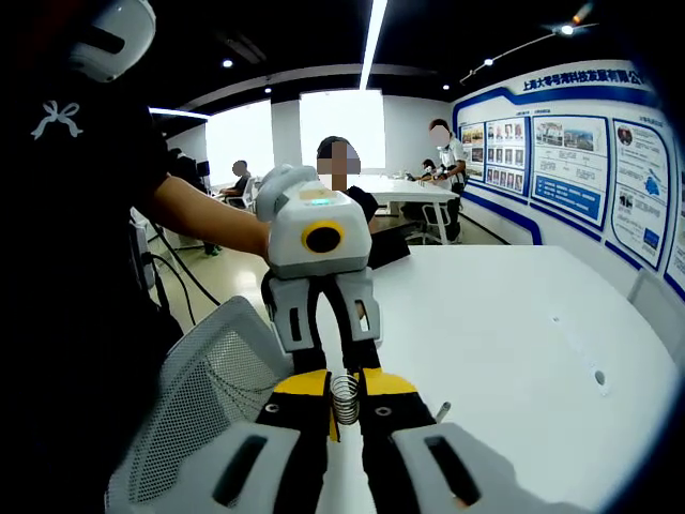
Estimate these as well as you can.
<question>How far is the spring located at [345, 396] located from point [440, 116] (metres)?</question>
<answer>5.15 m</answer>
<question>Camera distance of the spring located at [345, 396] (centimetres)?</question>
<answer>The depth is 10 cm.</answer>
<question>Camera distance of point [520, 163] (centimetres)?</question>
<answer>About 205 cm from the camera.</answer>
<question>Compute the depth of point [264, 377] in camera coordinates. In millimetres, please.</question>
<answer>298 mm, roughly.</answer>
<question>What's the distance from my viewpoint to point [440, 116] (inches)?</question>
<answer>It's 144 in away.</answer>
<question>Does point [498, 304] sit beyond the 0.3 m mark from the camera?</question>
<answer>yes</answer>
